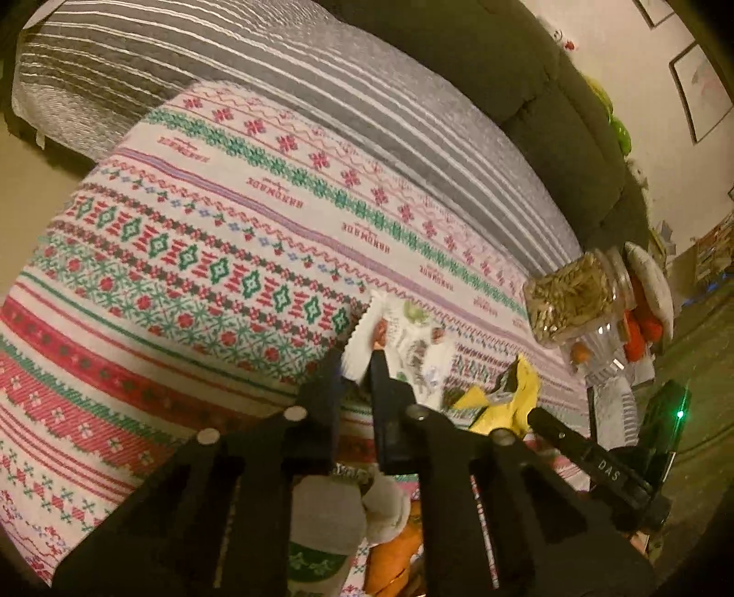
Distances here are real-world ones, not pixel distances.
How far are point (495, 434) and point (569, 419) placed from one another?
380 millimetres

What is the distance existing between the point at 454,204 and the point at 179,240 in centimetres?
27.0

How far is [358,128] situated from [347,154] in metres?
0.05

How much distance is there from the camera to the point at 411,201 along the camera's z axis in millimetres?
242

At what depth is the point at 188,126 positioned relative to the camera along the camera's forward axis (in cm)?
14.5

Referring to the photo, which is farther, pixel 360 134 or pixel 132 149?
pixel 360 134

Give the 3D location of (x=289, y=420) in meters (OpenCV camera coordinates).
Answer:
(-0.020, 0.039, 0.077)

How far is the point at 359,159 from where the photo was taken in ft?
0.72

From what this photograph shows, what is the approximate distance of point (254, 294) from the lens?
13.4 centimetres

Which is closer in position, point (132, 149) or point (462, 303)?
point (132, 149)

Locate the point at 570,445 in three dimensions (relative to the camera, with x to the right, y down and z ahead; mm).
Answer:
(160, 116, 139)

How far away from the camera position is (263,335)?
128mm

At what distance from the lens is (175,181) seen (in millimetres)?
129

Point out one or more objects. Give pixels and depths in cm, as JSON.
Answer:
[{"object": "white printed snack wrapper", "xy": [404, 345], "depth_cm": 16.6}, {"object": "patterned tablecloth", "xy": [206, 239], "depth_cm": 12.9}]

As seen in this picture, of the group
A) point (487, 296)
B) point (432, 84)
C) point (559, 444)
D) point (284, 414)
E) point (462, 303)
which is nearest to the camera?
point (284, 414)

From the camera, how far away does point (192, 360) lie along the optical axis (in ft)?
0.34

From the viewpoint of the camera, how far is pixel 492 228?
31.2 centimetres

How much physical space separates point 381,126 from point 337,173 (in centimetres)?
9.4
